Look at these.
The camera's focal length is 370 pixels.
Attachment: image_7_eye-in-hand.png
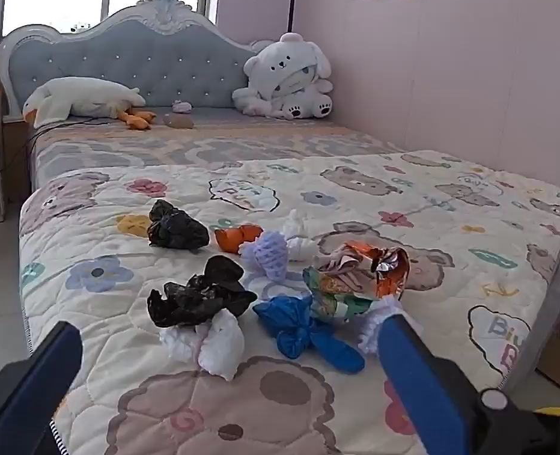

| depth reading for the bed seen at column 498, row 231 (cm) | 79.5 |
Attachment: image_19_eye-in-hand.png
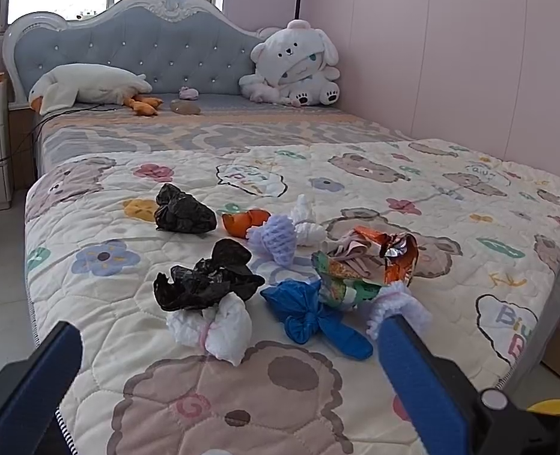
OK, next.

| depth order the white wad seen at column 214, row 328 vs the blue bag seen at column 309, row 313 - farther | blue bag |
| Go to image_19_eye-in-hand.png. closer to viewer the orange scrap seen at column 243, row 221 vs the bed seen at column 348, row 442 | bed |
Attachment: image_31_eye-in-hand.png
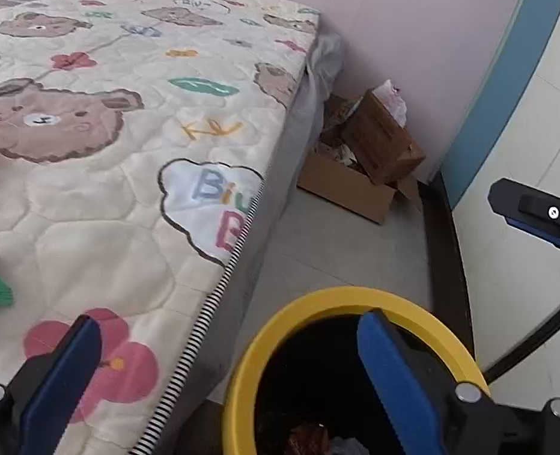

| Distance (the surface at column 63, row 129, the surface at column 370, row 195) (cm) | 123.3 |
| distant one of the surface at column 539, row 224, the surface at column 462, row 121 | surface at column 462, row 121 |
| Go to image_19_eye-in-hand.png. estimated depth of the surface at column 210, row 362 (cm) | 28.8 |
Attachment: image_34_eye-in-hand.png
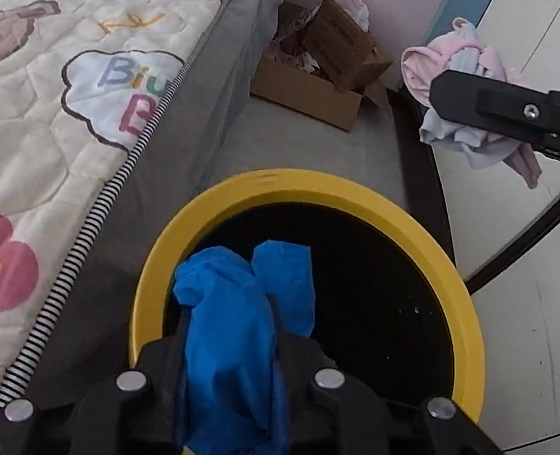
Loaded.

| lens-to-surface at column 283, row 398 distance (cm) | 7.5 |
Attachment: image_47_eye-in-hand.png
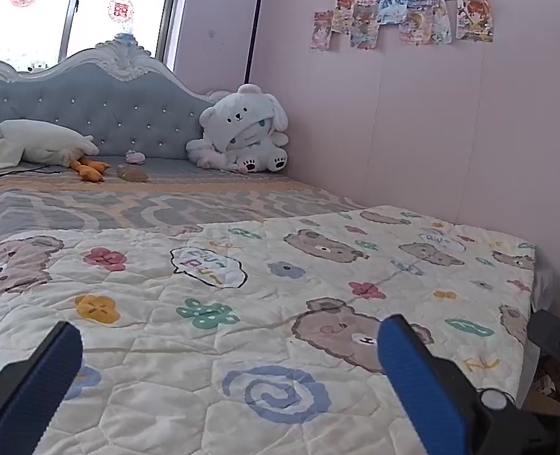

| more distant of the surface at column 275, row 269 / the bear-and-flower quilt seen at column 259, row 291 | surface at column 275, row 269 |
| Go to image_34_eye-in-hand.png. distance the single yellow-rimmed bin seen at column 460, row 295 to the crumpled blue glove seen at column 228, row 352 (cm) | 27.2 |
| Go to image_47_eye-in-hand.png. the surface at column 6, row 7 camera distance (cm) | 147.0 |
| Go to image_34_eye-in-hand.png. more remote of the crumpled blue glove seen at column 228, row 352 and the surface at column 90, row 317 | surface at column 90, row 317 |
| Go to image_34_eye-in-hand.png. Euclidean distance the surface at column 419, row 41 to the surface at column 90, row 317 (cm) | 166.0 |
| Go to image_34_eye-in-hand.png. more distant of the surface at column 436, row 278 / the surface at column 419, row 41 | surface at column 419, row 41 |
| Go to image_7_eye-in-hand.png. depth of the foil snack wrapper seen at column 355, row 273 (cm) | 49.1 |
